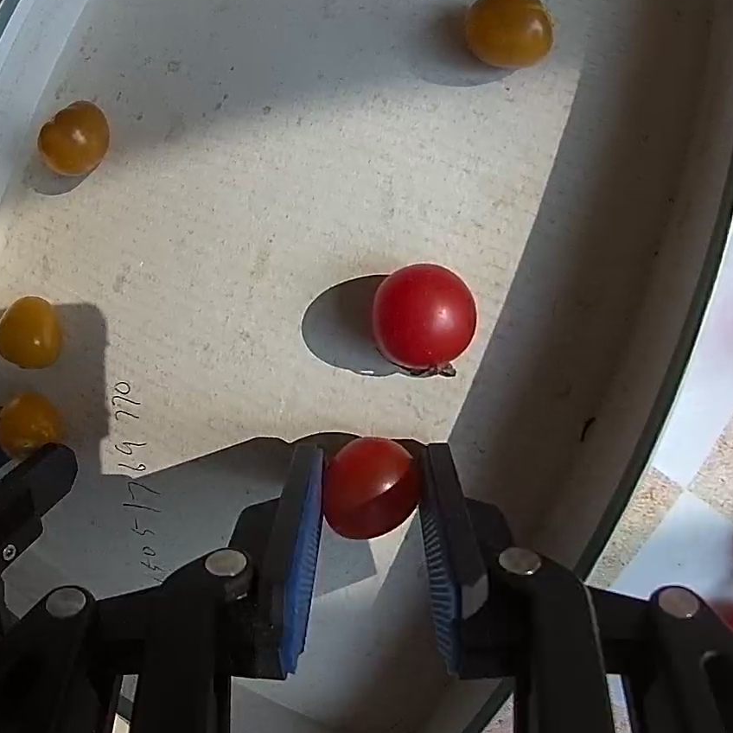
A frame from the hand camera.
Input: Would the round red cherry tomato at (422, 309) go between two walls 0.01 m apart?
Output: No
Input: Work out how far the brown round fruit at (508, 28) is from the camera's viewpoint. I need it in m.
Output: 0.106
